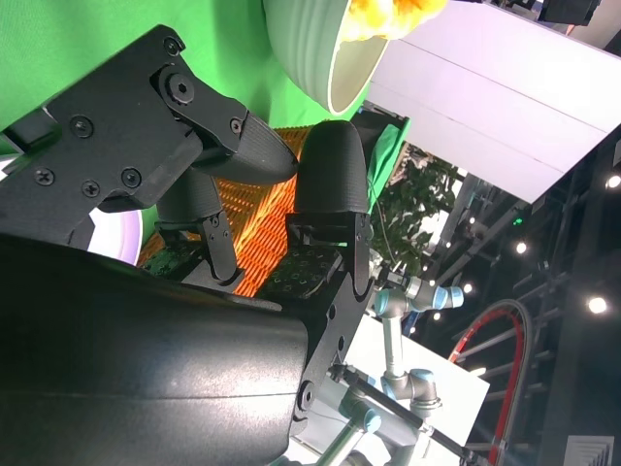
Operator: How far back from the lens is the spot at pixel 507,451?
A: 3.65 meters
B: 1.66 meters
Robot: A: 3.65 meters
Operator: How long would a straight line from the spot at pixel 507,451 to the spot at pixel 320,448 be?
A: 0.75 meters
B: 1.16 meters
C: 1.81 meters
D: 2.82 meters
Robot: D: 2.82 meters
Operator: quick q: the spot at pixel 535,427 farther from cam than the spot at pixel 320,448?
A: Yes
B: No
Robot: A: Yes
Operator: Say how much deeper the spot at pixel 462,353 sits than the spot at pixel 379,336.
A: 4.47 meters
B: 2.94 meters
C: 6.79 meters
Robot: B: 2.94 meters
Operator: How far does the spot at pixel 469,134 lie from the point of view of this shot?
A: 0.35 meters
B: 1.28 meters
C: 2.43 meters
D: 0.67 meters
Robot: C: 2.43 meters
Operator: How far is the spot at pixel 469,134 to the spot at pixel 535,427?
A: 3.10 meters
B: 5.90 meters
Robot: A: 3.10 meters
